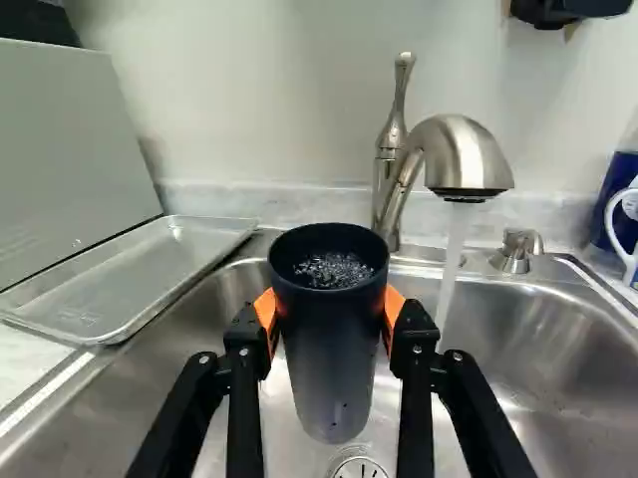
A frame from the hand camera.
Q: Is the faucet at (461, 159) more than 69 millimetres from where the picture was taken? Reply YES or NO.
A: YES.
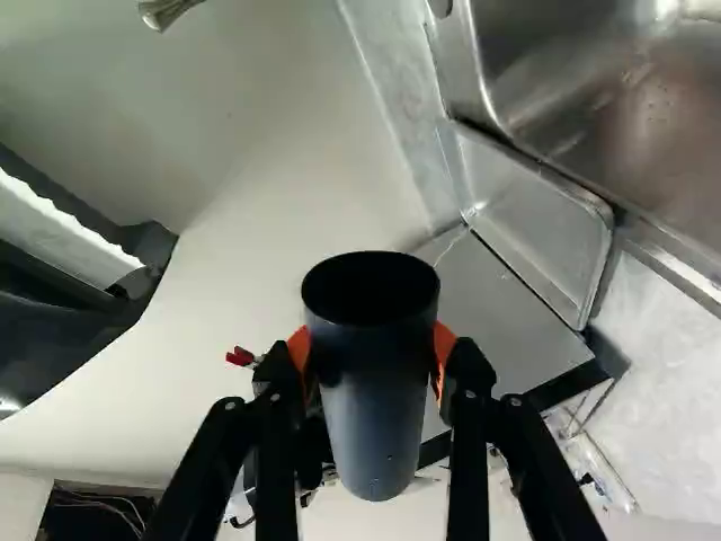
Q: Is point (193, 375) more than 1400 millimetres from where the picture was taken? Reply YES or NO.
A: NO.
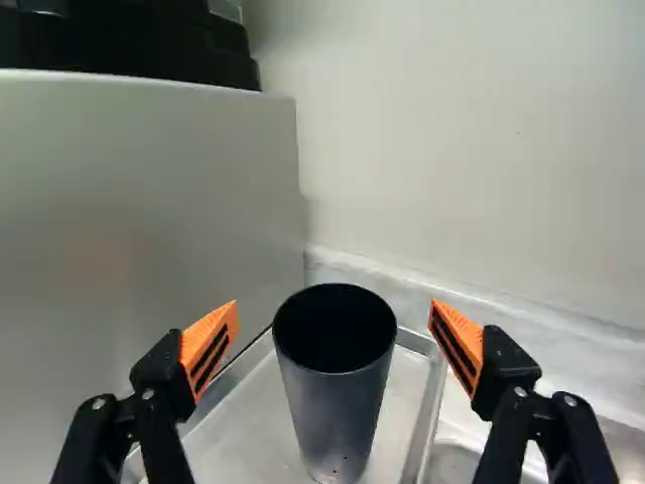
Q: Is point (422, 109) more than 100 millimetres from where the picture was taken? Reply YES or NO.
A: YES.
